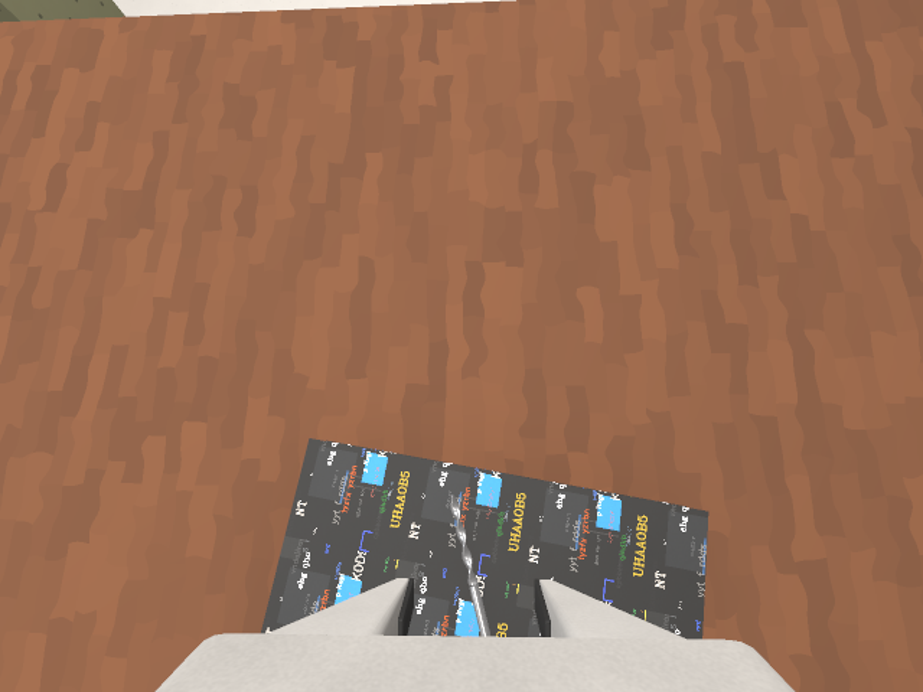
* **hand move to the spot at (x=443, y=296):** left: 1.6 centimetres, then up: 9.6 centimetres, then forward: 12.1 centimetres
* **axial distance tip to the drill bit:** 6.4 centimetres
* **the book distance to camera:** 19.5 centimetres
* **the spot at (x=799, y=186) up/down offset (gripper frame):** up: 15.6 centimetres
